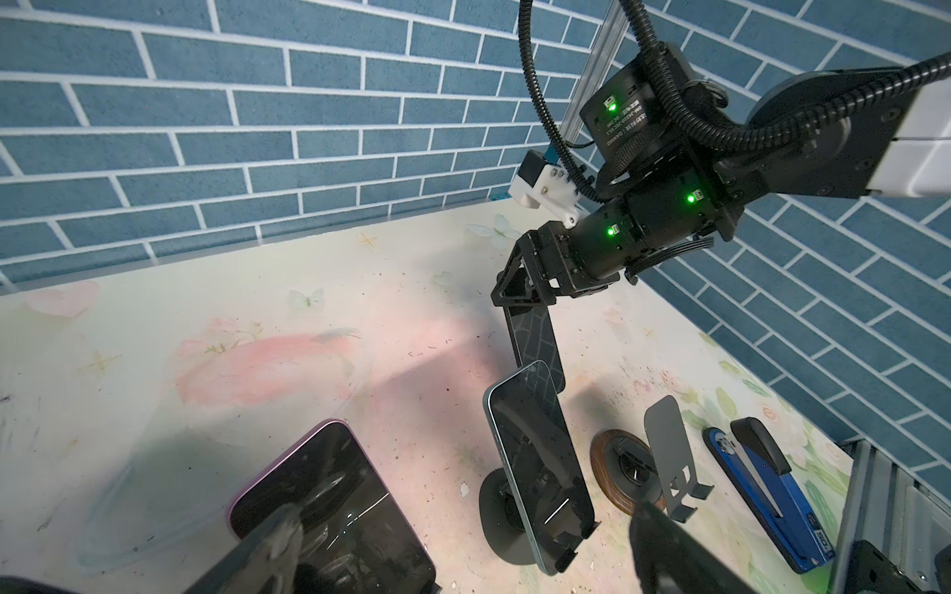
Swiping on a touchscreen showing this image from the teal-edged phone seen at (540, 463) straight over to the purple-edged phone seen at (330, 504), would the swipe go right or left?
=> left
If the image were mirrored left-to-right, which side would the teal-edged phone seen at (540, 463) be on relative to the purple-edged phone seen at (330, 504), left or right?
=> left
